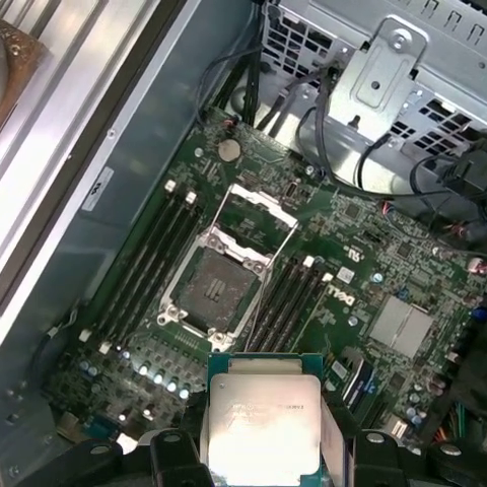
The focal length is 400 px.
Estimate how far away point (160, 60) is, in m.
0.21
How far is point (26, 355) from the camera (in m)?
0.28
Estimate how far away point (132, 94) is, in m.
0.21
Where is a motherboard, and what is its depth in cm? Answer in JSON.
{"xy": [247, 256], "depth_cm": 35.1}
